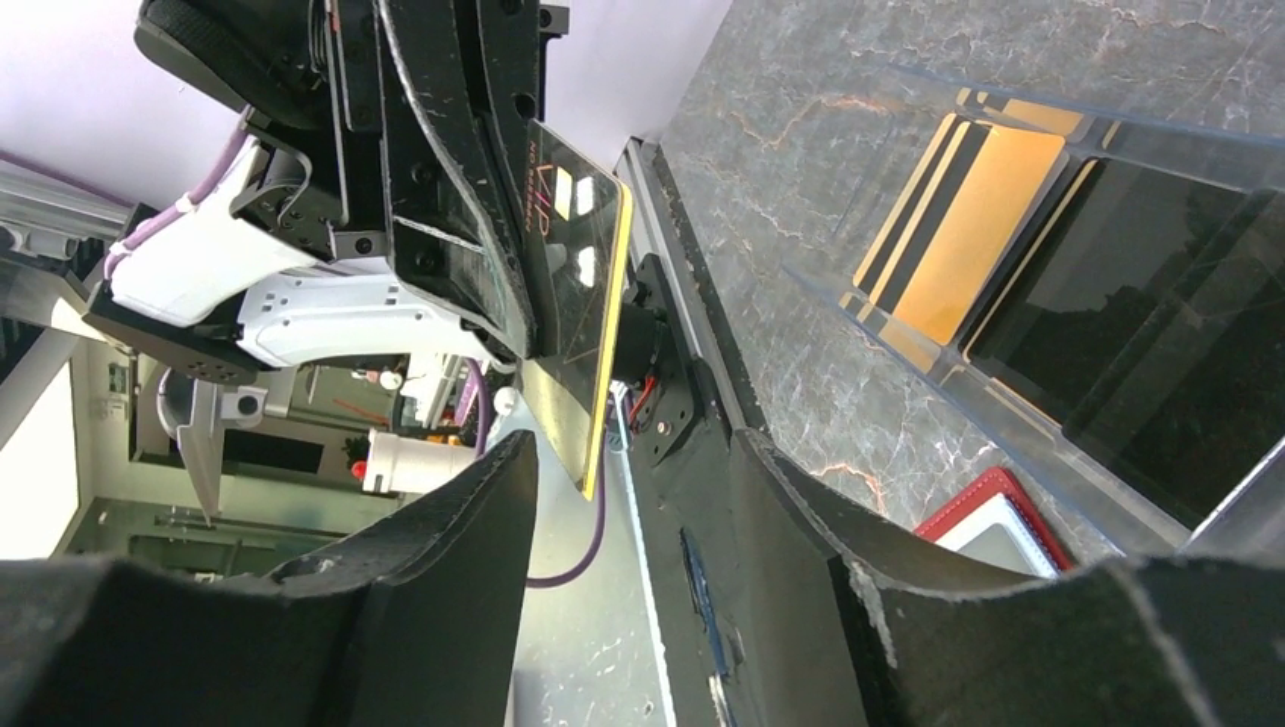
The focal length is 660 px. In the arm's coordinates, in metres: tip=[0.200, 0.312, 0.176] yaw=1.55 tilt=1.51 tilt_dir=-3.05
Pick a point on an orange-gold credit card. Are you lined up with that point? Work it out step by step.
Orange-gold credit card: at (972, 214)
Going straight down, the gripper lands at: (1069, 545)
Gap right in the picture ~ 0.019 m (measured in the arm's xy plane; from this camera angle, the point appears left of the landing spot)
Gap up in the picture ~ 0.124 m
Picture right, in the arm's axes = (cos(yaw), sin(yaw)) = (cos(1.55), sin(1.55)) = (0.021, 1.000)
Picture up, in the arm's axes = (-sin(yaw), cos(yaw)) = (-1.000, 0.021)
Move = gap right * picture right + gap up * picture up = 0.019 * (0.021, 1.000) + 0.124 * (-1.000, 0.021) = (-0.124, 0.022) m
New position = tip + move = (0.200, 0.312) + (-0.124, 0.022) = (0.076, 0.334) m
Distance to move = sqrt((-0.124)**2 + 0.022**2) = 0.126 m
Lined up (within 0.02 m)? 0.126 >= 0.02, so no
